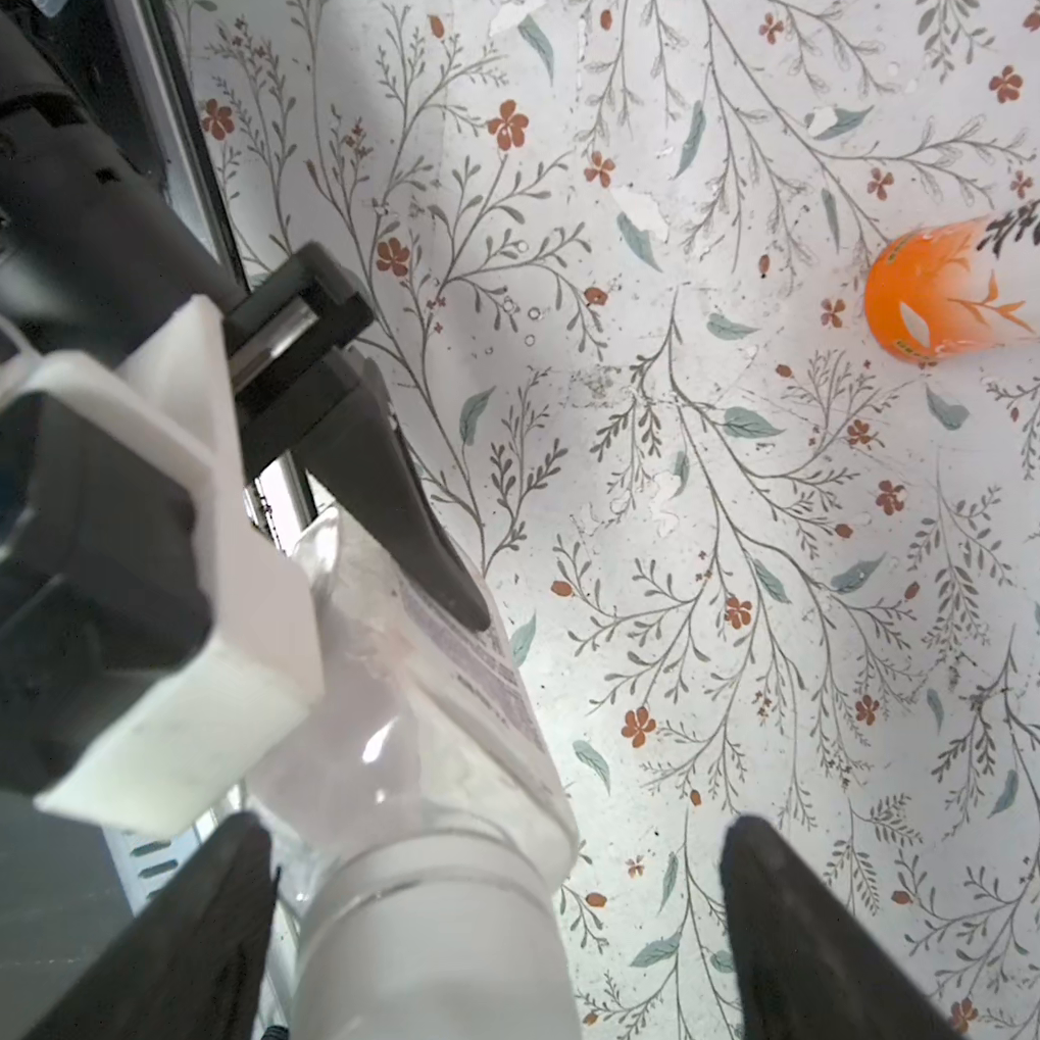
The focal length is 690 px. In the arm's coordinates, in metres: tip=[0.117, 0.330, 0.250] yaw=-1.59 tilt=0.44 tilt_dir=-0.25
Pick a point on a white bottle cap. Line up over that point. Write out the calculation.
White bottle cap: at (436, 984)
Where the gripper would land: (500, 861)
Gap right in the image: about -0.009 m
Gap up in the image: about -0.008 m
Image right, in the arm's axes = (cos(yaw), sin(yaw)) = (cos(-1.59), sin(-1.59)) = (-0.019, -1.000)
Image up, in the arm's axes = (-sin(yaw), cos(yaw)) = (1.000, -0.019)
Move = gap right * image right + gap up * image up = -0.009 * (-0.019, -1.000) + (-0.008) * (1.000, -0.019) = (-0.008, 0.009) m
Target = tip + move = (0.117, 0.330) + (-0.008, 0.009) = (0.109, 0.339) m
Length of the move = sqrt((-0.008)^2 + 0.009^2) = 0.012 m
Lined up before the move (within 0.02 m)? 0.012 < 0.02, so yes
